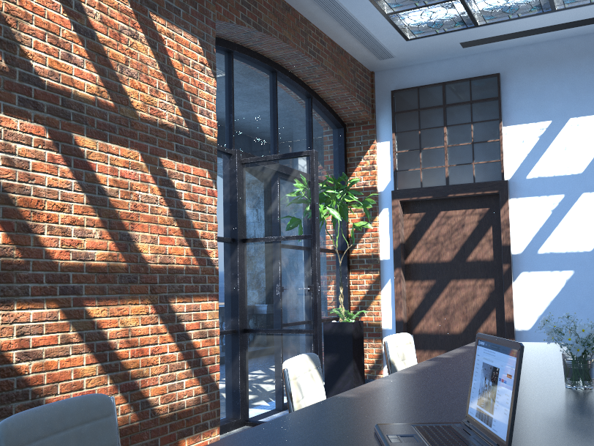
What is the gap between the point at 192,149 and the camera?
4725mm

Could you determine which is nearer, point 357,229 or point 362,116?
point 357,229

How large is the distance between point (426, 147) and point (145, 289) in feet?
15.7

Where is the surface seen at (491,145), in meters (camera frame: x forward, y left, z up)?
(7.63, -2.28, 0.91)

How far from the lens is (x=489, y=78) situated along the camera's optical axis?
771cm

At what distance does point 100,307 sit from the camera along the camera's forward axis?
3.80 metres

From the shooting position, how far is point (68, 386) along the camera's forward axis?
3.54m

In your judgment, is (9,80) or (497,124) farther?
(497,124)

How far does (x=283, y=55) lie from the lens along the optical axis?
21.8 feet

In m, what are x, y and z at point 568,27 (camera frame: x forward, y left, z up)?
(7.89, -3.26, 2.35)

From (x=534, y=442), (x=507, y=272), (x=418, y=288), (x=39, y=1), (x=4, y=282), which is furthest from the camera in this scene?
(x=418, y=288)

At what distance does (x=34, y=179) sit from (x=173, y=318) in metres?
1.41

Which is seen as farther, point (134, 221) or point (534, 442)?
point (134, 221)

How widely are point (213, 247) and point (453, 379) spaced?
96.2 inches

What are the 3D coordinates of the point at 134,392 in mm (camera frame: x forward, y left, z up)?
(4008, 1010, -1054)

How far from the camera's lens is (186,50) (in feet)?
15.6

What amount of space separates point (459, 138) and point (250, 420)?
13.7 feet

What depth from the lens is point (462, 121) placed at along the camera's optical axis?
7.81 m

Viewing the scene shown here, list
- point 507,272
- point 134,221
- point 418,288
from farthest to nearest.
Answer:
point 418,288 > point 507,272 > point 134,221

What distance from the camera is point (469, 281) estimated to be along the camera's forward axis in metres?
7.72

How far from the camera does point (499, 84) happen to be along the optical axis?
7621 millimetres

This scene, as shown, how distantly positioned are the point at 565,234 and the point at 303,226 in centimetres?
327

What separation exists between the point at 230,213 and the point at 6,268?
2.91 meters
